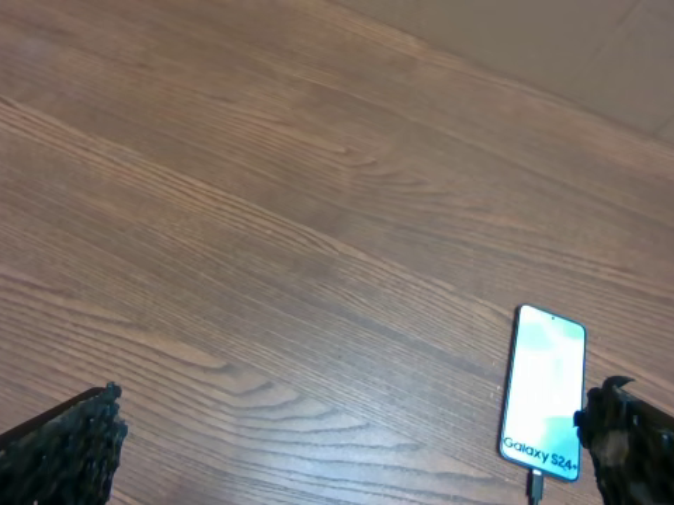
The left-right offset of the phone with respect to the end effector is 7.9 inches to the right.
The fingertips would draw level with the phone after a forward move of 10.8 inches.
